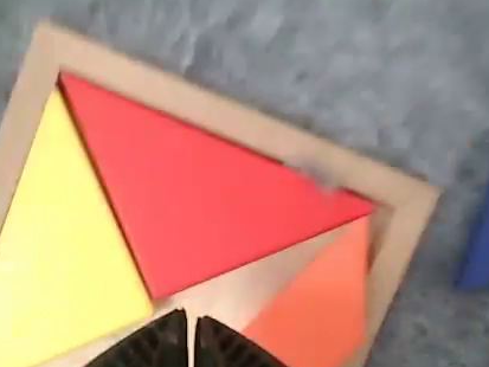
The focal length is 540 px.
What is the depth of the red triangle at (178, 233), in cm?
15.7
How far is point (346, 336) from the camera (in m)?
0.157
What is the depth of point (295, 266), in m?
0.159
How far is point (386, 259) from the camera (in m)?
0.154
